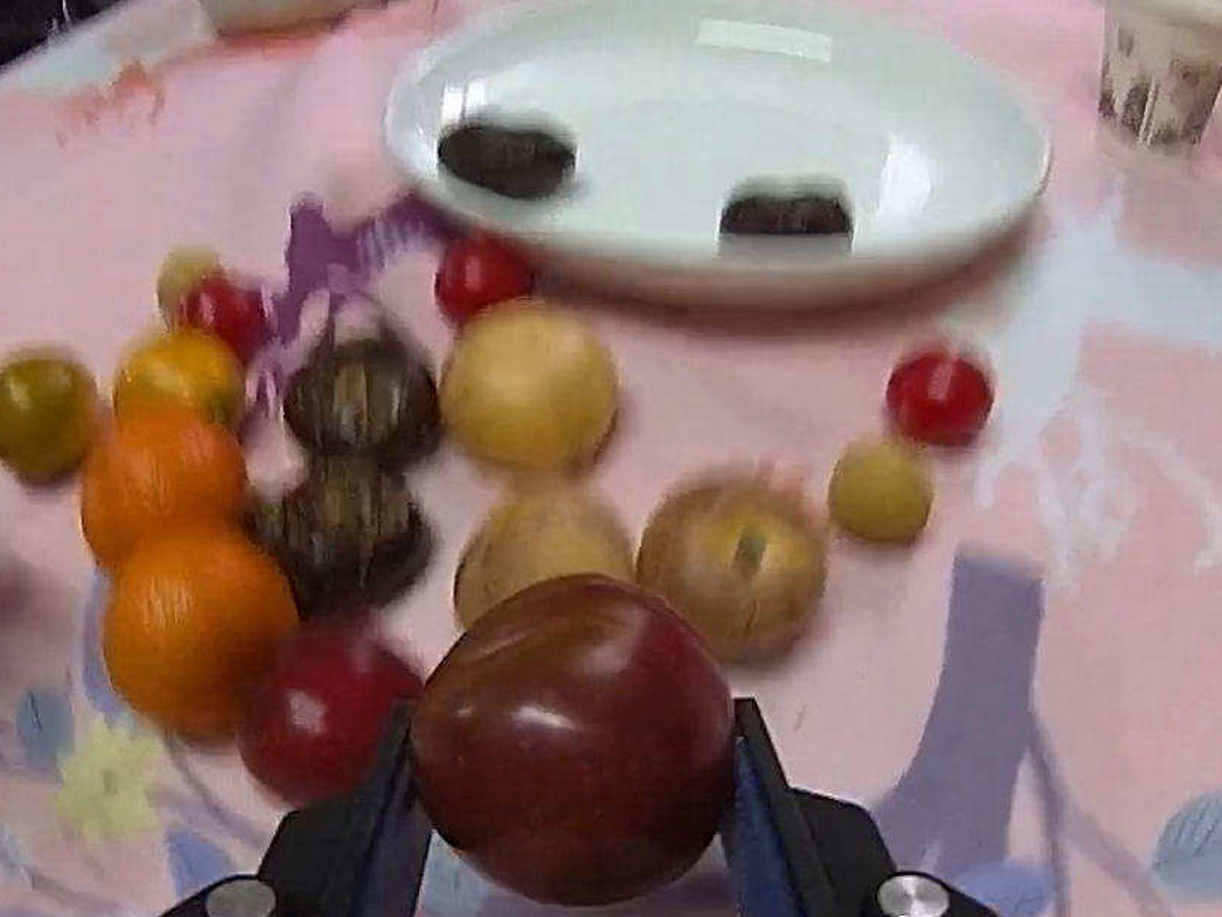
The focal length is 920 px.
**Question:** Let me know whether the dark red apple exceeds 2cm in width.
**Answer:** Yes.

**Question:** If I'm looking through this camera, how far away is the dark red apple in centimeters?
**Answer:** 9.4

**Question:** What's the 3D distance the dark red apple at (575, 739) to the white plate at (954, 117) in centimeters?
**Answer:** 34.9

